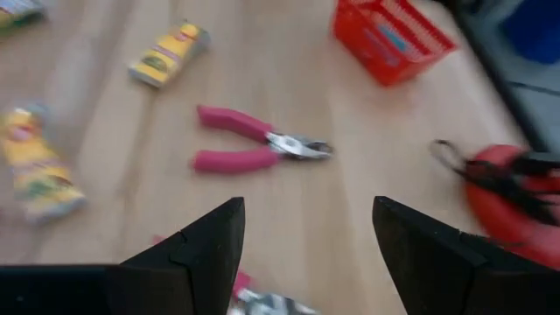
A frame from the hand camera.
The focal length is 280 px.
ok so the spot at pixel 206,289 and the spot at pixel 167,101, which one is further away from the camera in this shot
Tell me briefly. Farther: the spot at pixel 167,101
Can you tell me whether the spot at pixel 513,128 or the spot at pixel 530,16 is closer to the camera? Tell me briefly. The spot at pixel 513,128 is closer to the camera.
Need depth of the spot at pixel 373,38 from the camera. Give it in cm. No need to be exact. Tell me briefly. The depth is 36 centimeters.
